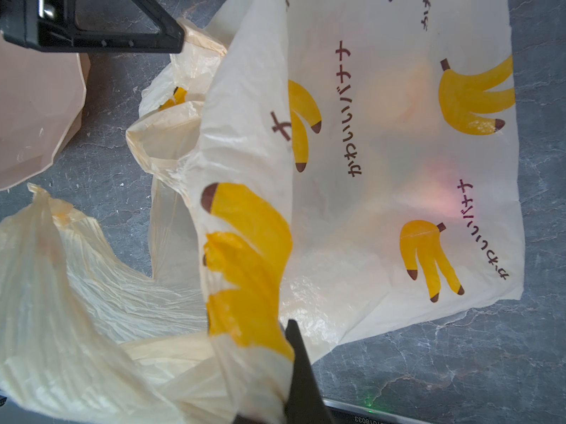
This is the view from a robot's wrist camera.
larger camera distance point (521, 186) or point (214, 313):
point (521, 186)
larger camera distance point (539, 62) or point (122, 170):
point (122, 170)
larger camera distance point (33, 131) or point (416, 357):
point (33, 131)
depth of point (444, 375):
0.262 m
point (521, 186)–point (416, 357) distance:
0.194 m
